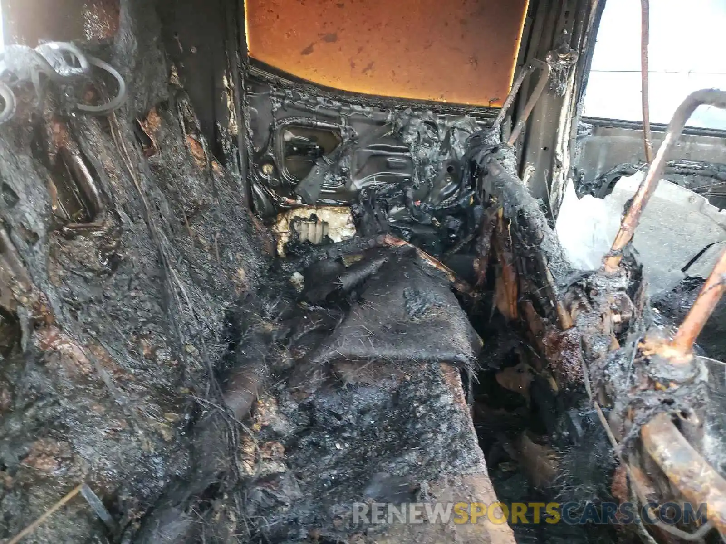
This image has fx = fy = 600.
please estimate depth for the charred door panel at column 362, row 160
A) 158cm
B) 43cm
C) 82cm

A)

